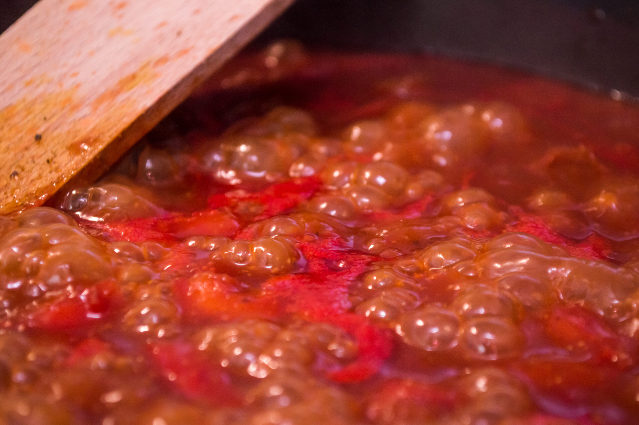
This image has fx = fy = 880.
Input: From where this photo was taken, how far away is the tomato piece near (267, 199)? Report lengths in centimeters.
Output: 16.9 cm
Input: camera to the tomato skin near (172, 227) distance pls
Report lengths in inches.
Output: 6.3 in
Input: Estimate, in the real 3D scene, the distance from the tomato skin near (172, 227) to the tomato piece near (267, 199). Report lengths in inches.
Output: 0.8 in
